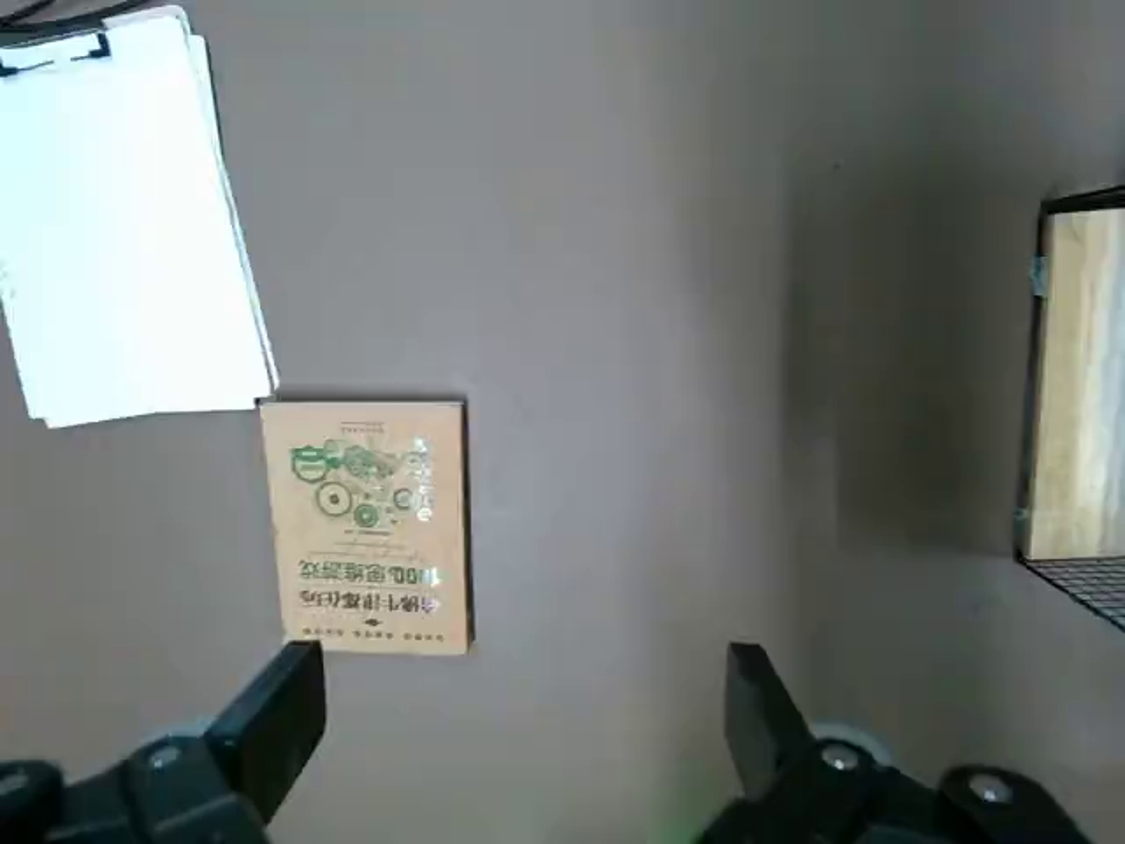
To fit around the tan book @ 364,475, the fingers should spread 17.3 cm.
